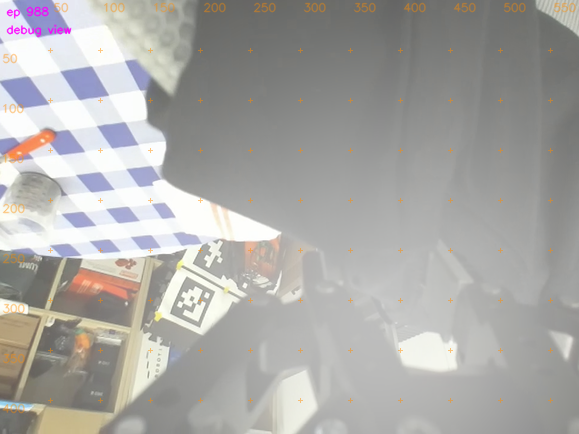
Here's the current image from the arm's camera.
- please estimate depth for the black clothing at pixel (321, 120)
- about 148 mm
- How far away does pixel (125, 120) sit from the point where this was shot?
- about 585 mm
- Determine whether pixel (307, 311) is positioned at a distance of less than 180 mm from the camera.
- yes
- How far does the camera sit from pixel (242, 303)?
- about 117 mm
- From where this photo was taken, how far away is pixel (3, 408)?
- about 1639 mm
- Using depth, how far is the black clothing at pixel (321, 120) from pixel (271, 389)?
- about 85 mm
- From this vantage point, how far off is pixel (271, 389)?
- about 120 mm
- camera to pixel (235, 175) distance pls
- about 144 mm
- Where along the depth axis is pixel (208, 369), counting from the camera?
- about 94 mm
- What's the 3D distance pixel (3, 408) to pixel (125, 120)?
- about 1578 mm
